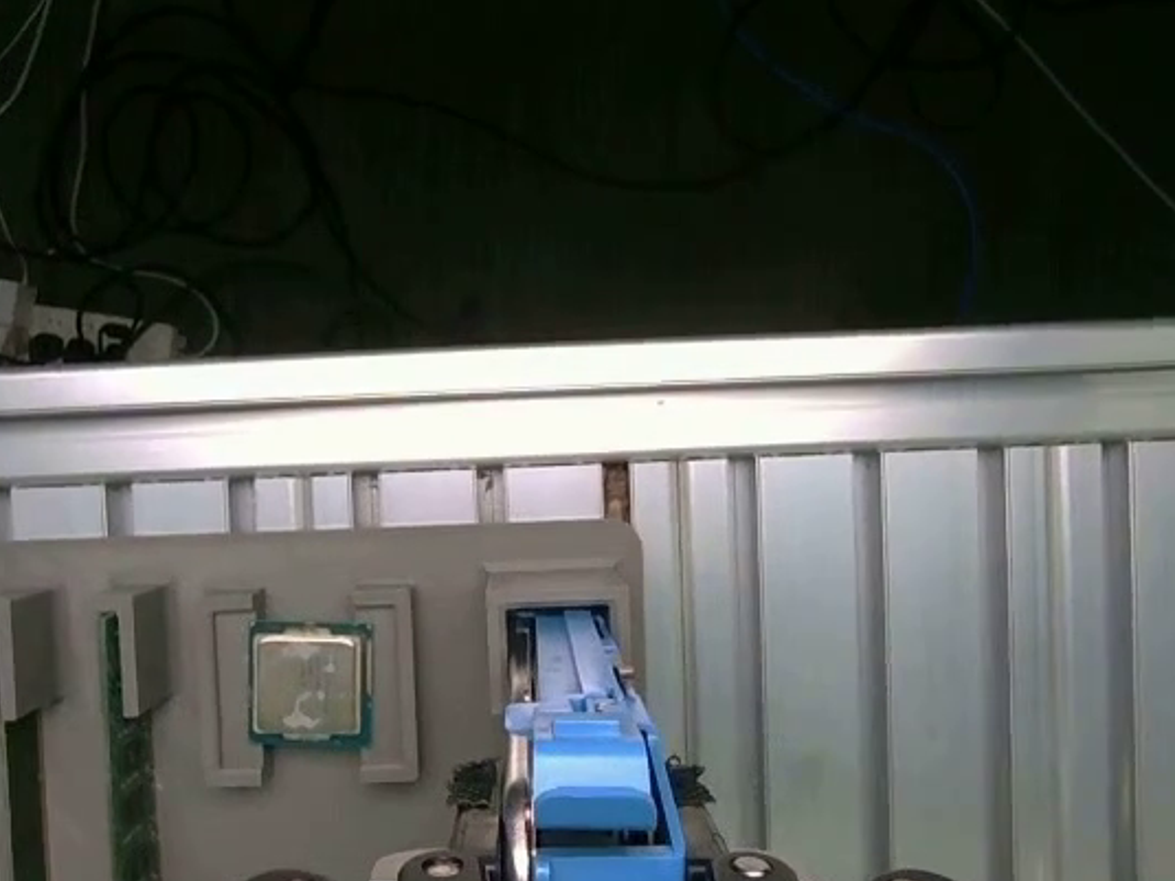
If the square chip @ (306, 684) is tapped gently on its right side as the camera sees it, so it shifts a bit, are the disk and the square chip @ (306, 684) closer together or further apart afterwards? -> further apart
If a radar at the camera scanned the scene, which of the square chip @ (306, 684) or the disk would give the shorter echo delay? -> the disk
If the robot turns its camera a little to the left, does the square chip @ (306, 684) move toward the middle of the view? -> yes
